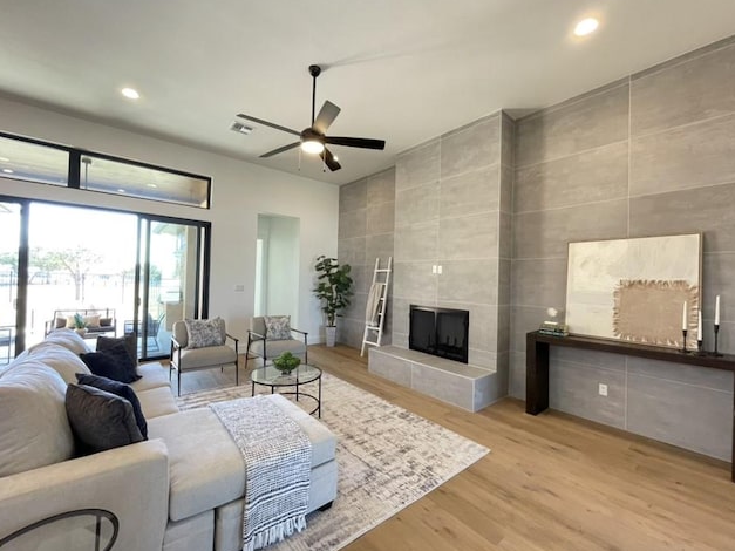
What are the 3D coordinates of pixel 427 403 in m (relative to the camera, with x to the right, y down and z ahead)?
(0.70, 1.51, 3.69)

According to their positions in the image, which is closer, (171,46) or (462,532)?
(462,532)

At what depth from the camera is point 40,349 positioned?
2.29 m

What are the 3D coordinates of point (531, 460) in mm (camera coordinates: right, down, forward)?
(1361, 1532, 2612)

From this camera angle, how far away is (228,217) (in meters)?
5.53

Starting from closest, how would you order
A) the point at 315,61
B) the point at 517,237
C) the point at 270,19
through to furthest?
the point at 270,19, the point at 315,61, the point at 517,237

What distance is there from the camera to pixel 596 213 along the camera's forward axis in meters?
3.35

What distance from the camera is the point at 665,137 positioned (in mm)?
2936

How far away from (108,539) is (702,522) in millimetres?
3254

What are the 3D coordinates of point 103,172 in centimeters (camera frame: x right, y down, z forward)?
(-379, -147, 449)

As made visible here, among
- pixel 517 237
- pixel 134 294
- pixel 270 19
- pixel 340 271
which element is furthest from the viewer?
pixel 340 271

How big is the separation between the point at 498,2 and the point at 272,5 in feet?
5.50

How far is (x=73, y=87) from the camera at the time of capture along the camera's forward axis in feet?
11.4

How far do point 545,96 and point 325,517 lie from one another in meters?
4.42

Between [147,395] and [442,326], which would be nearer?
[147,395]

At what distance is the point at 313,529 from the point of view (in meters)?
1.83

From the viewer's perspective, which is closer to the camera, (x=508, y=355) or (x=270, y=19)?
(x=270, y=19)

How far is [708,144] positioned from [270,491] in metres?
4.28

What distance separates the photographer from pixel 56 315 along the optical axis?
428 centimetres

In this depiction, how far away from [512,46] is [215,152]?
4638 mm

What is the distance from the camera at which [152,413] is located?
2.30 meters

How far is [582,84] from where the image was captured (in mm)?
3277

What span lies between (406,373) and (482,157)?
2.99m
